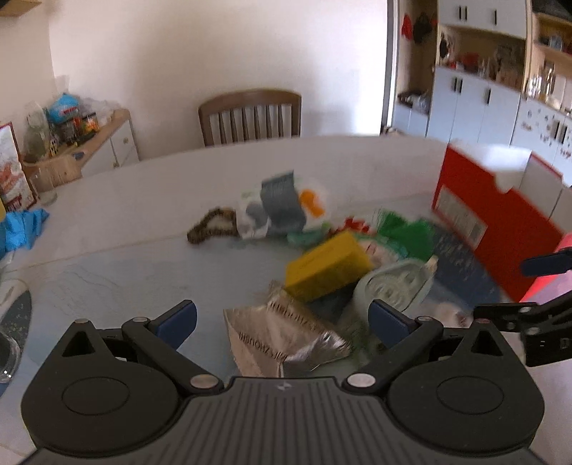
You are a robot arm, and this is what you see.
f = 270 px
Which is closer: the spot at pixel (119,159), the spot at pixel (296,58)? The spot at pixel (119,159) is closer to the camera.
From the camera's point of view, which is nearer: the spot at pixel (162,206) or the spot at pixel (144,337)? The spot at pixel (144,337) is nearer.
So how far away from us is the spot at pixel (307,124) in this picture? Somewhere near 1237 millimeters.
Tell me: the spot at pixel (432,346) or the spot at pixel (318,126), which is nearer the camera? Pretty sure it's the spot at pixel (432,346).
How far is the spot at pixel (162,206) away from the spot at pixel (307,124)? Roughly 1028 millimeters.
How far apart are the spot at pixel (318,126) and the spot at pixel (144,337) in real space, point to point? roughly 1336 millimeters
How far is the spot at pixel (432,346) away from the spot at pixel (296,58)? Around 1269 millimeters, point to point.
